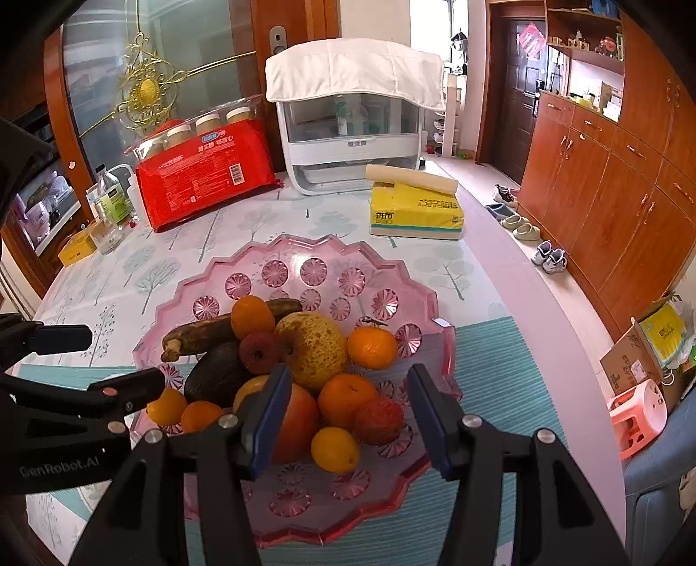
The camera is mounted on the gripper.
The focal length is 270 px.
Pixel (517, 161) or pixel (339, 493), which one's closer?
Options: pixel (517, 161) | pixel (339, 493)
pixel (339, 493)
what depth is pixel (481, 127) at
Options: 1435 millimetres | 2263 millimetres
2263 millimetres
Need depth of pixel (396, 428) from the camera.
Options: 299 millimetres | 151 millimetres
151 millimetres
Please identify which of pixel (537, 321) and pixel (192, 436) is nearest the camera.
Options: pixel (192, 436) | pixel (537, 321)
pixel (192, 436)
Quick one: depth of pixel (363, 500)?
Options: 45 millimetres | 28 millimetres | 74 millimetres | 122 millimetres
122 millimetres
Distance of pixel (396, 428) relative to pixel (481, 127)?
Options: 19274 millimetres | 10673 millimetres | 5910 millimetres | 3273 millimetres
3273 millimetres
